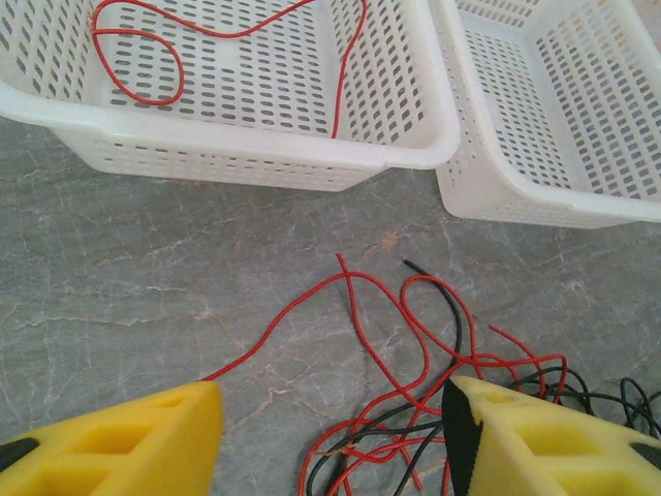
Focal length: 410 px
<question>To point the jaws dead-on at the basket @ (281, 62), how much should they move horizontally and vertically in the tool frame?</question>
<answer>You'd move 4.6cm left and 6.4cm up.</answer>
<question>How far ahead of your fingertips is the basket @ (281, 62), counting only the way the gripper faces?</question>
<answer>Estimated 33.0cm.</answer>
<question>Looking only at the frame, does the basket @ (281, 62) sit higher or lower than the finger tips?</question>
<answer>The basket @ (281, 62) is higher in the frame.</answer>
